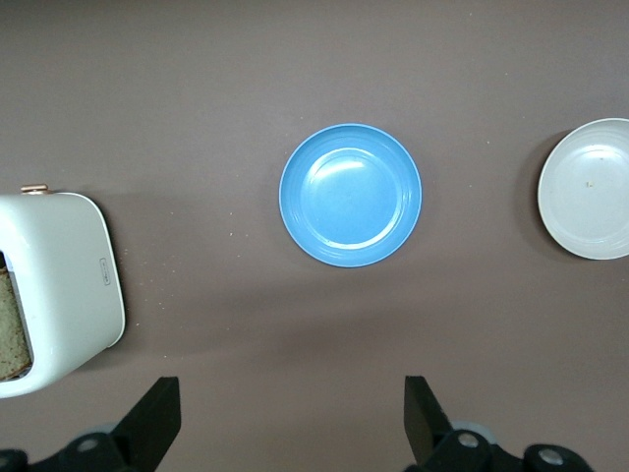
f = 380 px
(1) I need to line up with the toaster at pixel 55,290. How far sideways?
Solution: Roughly 282 millimeters left.
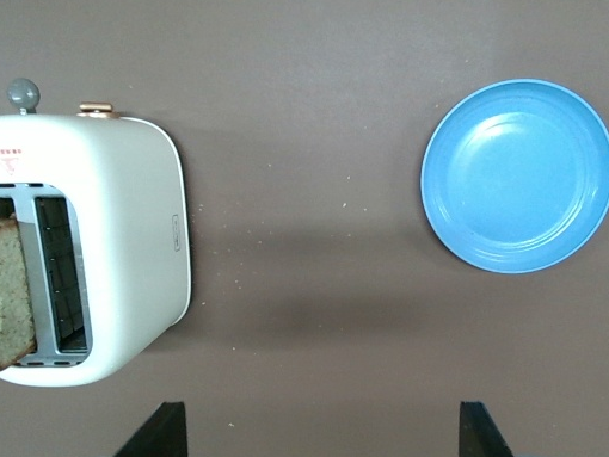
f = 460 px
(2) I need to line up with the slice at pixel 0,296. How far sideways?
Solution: Roughly 252 millimeters left.
